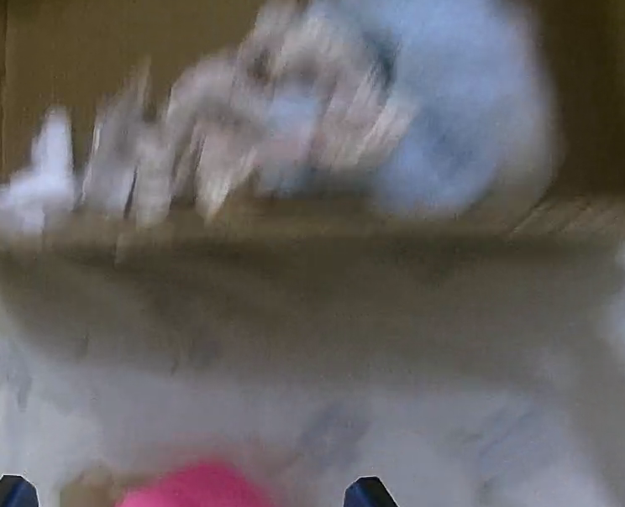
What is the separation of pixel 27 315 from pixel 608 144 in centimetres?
24.2

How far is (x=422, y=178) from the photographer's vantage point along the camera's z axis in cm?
13.2

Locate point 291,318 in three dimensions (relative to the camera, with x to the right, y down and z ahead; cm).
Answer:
(-0.7, 2.1, 16.8)

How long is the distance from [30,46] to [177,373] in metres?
0.190

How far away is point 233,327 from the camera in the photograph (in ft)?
0.574

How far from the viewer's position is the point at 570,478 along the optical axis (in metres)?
0.135

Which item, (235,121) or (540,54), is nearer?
(235,121)

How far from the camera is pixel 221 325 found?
0.580ft

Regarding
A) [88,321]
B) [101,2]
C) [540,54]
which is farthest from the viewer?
[101,2]

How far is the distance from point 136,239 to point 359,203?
0.207 feet

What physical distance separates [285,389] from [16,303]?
134 millimetres

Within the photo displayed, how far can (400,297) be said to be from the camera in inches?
6.04

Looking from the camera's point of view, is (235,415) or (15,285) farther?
(15,285)

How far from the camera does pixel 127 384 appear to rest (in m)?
0.184

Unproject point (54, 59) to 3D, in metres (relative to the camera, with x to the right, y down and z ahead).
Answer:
(-0.121, -0.103, 0.223)

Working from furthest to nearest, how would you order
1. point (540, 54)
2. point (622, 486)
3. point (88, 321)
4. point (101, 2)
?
point (101, 2)
point (88, 321)
point (540, 54)
point (622, 486)

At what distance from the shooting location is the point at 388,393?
0.521 ft

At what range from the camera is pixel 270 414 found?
0.548ft

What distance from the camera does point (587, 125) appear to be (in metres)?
0.154

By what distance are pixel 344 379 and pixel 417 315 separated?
0.032m

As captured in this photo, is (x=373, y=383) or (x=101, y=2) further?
(x=101, y=2)

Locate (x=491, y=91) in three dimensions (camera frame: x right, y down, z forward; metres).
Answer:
(0.047, -0.042, 0.123)

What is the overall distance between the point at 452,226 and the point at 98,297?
0.158m
